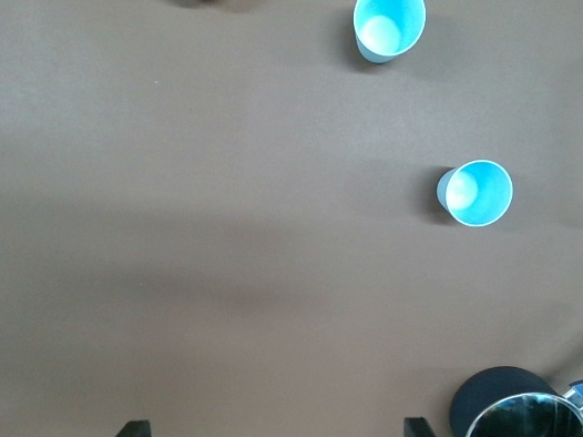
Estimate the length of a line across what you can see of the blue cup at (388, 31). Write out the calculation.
Actual size ≈ 7.8 cm
Opposite edges: (355, 31), (421, 31)
Apparent size = 421 − 355 = 66 px
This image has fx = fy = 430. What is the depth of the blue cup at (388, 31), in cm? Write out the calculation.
Distance = focal length × actual size / apparent size = 430 × 7.8 / 66 = 50.8 cm
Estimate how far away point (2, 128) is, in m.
0.575
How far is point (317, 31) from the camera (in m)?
0.532
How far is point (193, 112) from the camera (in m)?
0.560
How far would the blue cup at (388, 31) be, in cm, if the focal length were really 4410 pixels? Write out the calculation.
Distance = focal length × actual size / apparent size = 4410 × 7.8 / 66 = 521.2 cm
